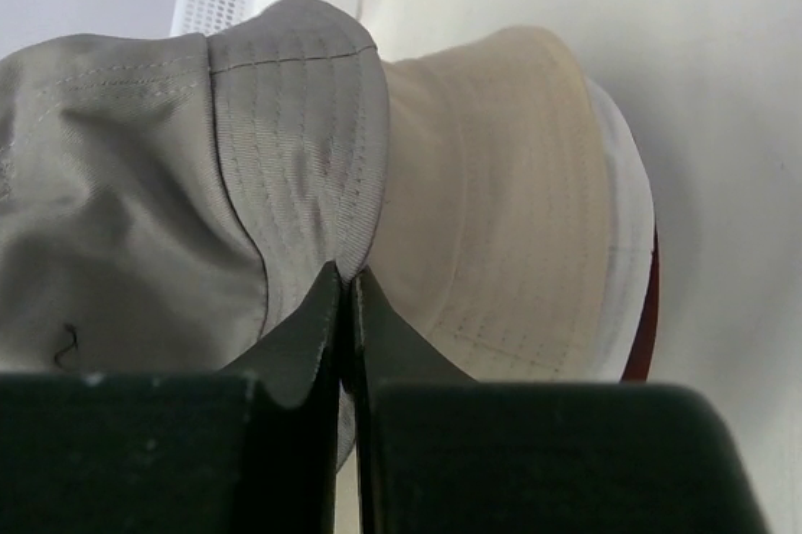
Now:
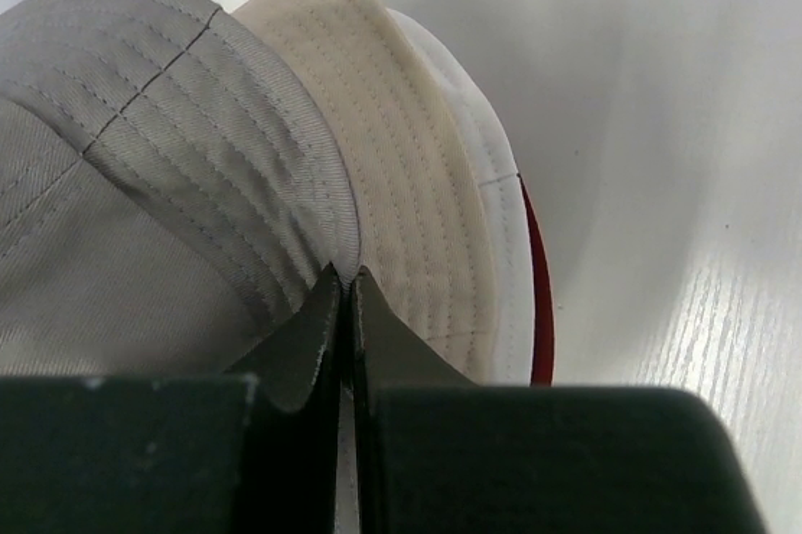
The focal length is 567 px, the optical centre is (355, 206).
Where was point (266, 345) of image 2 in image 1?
on the gripper
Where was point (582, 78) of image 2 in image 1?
[639, 79]
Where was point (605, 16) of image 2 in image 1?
[651, 32]
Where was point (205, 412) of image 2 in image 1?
on the gripper
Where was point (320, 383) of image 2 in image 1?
on the gripper
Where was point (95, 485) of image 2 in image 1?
on the gripper
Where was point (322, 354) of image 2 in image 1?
on the gripper
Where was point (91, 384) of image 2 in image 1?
on the gripper
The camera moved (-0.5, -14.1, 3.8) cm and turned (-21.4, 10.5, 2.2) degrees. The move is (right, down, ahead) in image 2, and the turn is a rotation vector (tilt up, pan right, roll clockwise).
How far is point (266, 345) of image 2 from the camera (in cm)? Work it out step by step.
Match in image 1: it moves with the camera, so can't triangulate
Depth ≈ 9.1 cm
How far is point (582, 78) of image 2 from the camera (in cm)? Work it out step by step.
Match in image 1: (639, 79)
Lens distortion: small
Corrected for the turn = (639, 79) rotated by (21.4, -10.5, -2.2) degrees = (544, -166)
Disparity in y = -166 - 78 = -244 px
Pixels from centre = -166 - 206 = -372 px
Depth = (focal length · move down - pixels from centre · move ahead) / disparity = (567 · (-14.1) - (-372) · 3.8) / (-244) = (-7994.7 - (-1413.6)) / (-244) = -6581.1 / (-244) = 27.0 cm
